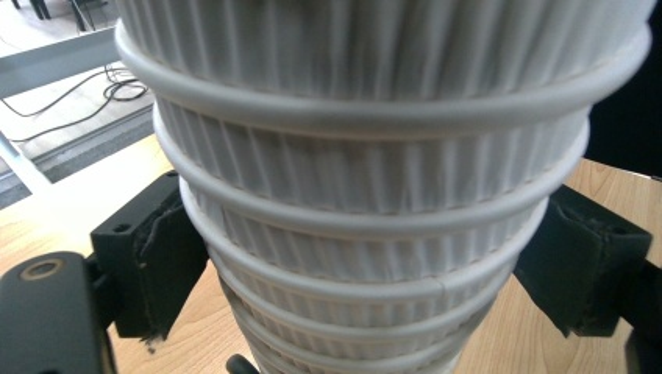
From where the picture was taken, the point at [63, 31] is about 2.3 m away.
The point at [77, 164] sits 1.4 m from the camera.
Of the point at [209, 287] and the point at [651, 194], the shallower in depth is the point at [209, 287].
